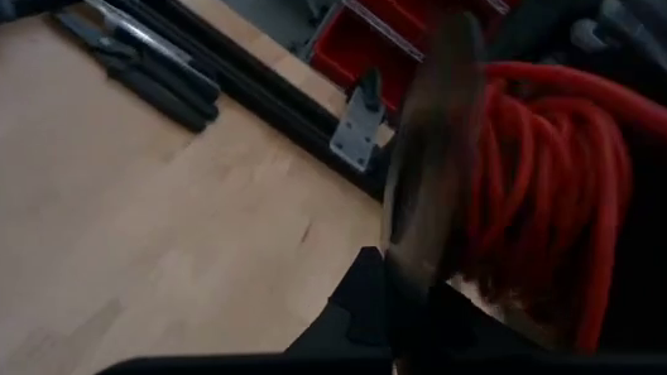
- Is the spot at 321,17 further back in the scene than the spot at 403,15? Answer yes or no.
- yes
- Who's closer to the camera, the spot at 504,335 or the spot at 236,254? Use a full sentence.
- Of the spot at 504,335 and the spot at 236,254, the one in front from the camera's view is the spot at 504,335.
- Of the spot at 144,14 and the spot at 606,254, which lies nearer to the camera? Use a full sentence.
- In this photo, of the spot at 144,14 and the spot at 606,254, the one closer to the camera is the spot at 606,254.
